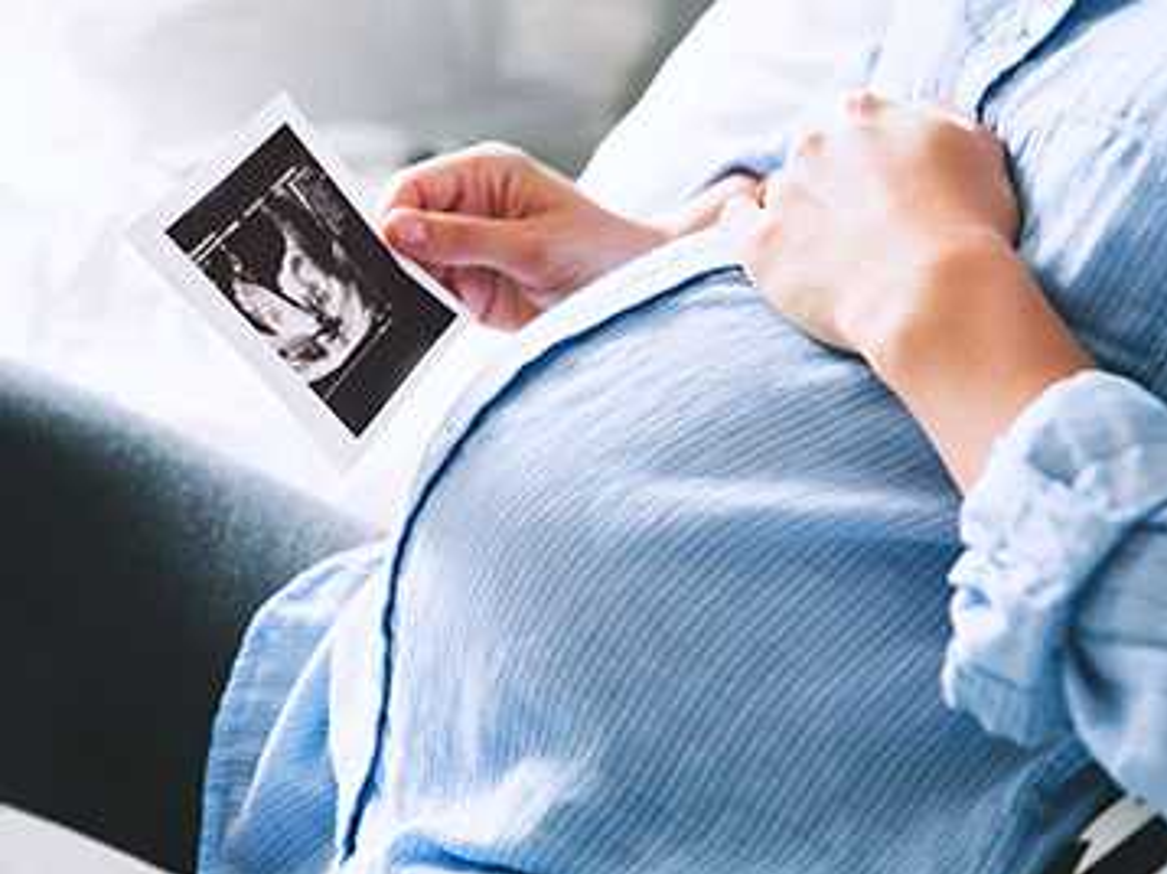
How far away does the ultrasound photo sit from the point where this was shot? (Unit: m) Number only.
1.068
